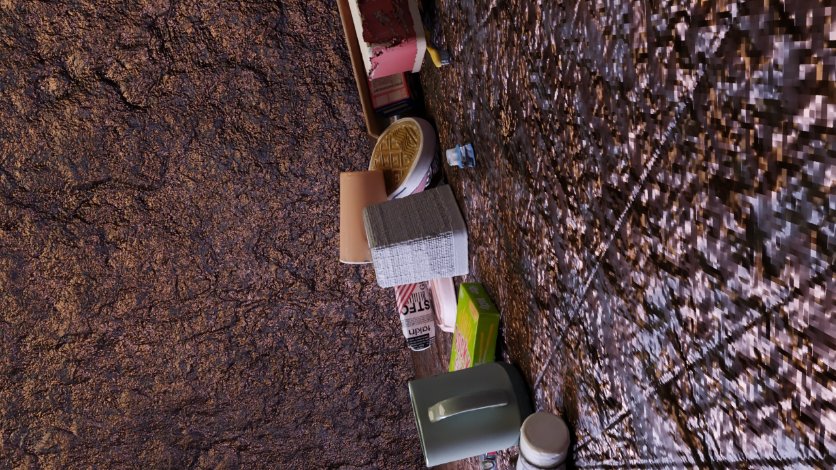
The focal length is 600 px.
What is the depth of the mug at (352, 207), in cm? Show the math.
Edge pixels: (363, 170), (362, 263)
True span ≈ 12.8 cm
Span in pixels = √((363 − 362)² + (263 − 170)²) = 93 px
Distance = focal length × true span ÷ span in pixels = 600 × 12.8 ÷ 93 = 82.6 cm
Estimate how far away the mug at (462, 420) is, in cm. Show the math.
Edge pixels: (416, 424), (529, 398)
True span ≈ 11.0 cm
Span in pixels = √((529 − 416)² + (424 − 398)²) = 116 px
Distance = focal length × true span ÷ span in pixels = 600 × 11.0 ÷ 116 = 56.9 cm
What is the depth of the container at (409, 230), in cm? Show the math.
Edge pixels: (370, 249), (466, 227)
True span ≈ 12.2 cm
Span in pixels = √((466 − 370)² + (249 − 227)²) = 98 px
Distance = focal length × true span ÷ span in pixels = 600 × 12.2 ÷ 98 = 74.7 cm
